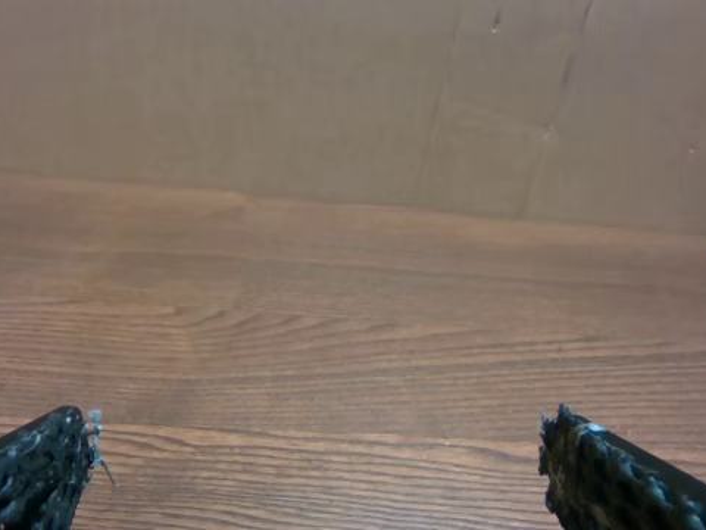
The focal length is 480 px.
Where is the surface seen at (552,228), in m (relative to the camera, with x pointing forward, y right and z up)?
(0.635, 0.258, 0.047)

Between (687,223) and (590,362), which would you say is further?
(687,223)

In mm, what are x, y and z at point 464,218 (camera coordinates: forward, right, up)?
(626, 142, 60)

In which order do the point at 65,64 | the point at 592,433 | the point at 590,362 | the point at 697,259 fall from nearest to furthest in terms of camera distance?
the point at 592,433 < the point at 590,362 < the point at 65,64 < the point at 697,259

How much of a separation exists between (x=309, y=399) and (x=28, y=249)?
0.314 meters

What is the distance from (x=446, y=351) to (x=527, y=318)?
0.105m

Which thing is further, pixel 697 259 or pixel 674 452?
pixel 697 259

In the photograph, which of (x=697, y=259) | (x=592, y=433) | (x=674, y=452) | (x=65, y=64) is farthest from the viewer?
(x=697, y=259)

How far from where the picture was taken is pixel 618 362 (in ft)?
1.338

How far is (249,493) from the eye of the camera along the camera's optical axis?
0.257 meters

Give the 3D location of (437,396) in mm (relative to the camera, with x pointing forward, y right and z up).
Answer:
(343, 60, -93)

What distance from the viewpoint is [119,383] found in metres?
0.310

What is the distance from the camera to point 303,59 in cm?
54.0

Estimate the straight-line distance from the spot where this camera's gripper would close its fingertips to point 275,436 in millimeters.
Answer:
215

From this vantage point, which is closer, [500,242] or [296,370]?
[296,370]

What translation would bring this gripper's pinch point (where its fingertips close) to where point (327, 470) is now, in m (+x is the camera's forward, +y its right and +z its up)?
(0.183, -0.009, -0.086)

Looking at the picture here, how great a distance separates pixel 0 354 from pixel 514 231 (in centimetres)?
54.8

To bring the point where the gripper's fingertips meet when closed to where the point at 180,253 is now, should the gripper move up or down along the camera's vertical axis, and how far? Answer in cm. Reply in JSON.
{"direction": "up", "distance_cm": 4.5}

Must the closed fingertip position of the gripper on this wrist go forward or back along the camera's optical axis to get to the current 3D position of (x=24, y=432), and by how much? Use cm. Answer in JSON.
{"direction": "back", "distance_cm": 1.9}

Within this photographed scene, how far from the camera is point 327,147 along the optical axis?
591 mm

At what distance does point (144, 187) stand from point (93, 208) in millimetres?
78

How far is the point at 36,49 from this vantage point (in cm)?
50.8

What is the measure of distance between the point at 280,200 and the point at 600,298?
0.377 m

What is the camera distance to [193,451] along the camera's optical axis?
27.4 cm

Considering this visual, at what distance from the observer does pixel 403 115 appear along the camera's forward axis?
0.581m

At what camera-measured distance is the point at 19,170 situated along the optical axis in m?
0.572

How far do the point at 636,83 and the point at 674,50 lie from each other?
49 mm
